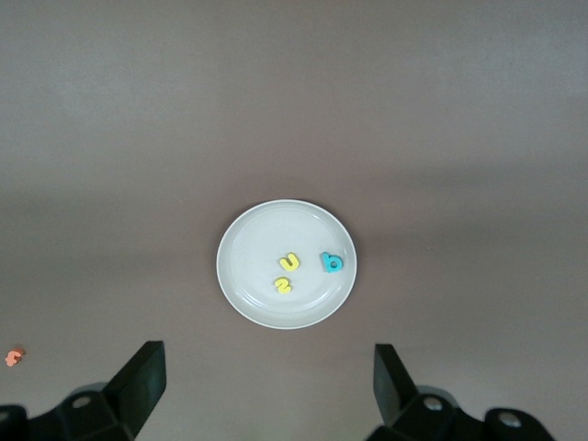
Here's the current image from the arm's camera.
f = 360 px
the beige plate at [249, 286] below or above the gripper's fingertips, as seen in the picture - above
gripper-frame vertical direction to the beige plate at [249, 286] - down
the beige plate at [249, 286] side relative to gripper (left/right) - left
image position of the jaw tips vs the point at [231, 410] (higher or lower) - higher
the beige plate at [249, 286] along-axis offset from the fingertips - 0.362 m
